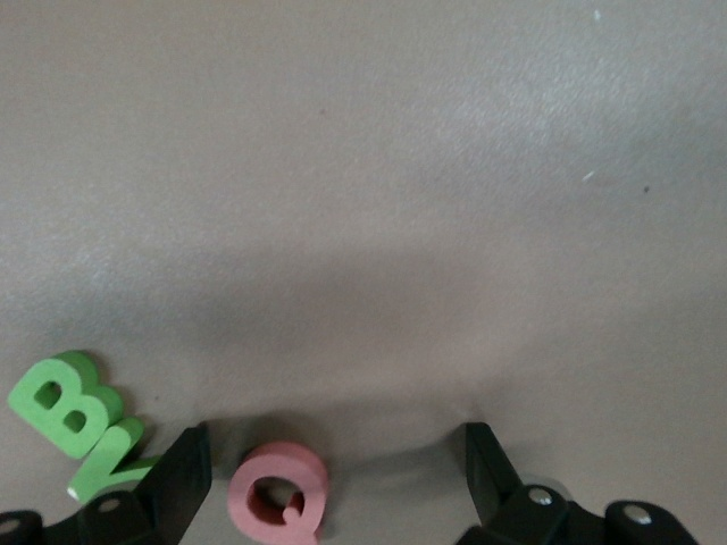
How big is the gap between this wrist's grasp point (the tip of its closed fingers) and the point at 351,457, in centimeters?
1.8

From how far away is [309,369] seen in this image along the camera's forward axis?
14.3 centimetres

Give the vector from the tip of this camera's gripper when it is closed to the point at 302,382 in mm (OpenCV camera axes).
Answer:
(-10, -24, -20)

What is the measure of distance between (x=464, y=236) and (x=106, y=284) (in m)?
0.116

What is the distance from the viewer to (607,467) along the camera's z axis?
0.469 feet

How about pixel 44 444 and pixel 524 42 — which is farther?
pixel 44 444

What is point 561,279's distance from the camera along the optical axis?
0.136 meters

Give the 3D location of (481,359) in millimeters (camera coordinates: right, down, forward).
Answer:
(37, 27, 140)

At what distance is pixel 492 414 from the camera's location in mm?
142

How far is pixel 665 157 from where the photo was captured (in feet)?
0.426

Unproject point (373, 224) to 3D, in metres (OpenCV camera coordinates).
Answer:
(0.002, -0.015, 0.136)

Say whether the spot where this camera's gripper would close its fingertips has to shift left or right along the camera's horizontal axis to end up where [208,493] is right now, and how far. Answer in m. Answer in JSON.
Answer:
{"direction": "left", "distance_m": 0.044}

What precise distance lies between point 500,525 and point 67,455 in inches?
5.73

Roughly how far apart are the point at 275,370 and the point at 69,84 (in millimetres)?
110

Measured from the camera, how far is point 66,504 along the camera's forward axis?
0.154 m

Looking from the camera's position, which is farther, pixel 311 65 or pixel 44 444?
pixel 44 444

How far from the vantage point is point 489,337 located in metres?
0.139

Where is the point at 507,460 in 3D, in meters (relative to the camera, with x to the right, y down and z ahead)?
(0.039, 0.052, 0.122)

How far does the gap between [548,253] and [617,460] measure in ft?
0.238

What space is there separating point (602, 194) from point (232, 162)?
0.113 m

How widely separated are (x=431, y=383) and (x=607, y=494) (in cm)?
7.0

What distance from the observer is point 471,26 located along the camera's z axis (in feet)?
0.418

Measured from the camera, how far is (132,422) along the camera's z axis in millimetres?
147

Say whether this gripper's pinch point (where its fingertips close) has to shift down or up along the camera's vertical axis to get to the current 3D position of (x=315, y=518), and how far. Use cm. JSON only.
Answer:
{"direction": "down", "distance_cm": 2.0}

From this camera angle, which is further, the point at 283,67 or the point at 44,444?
the point at 44,444
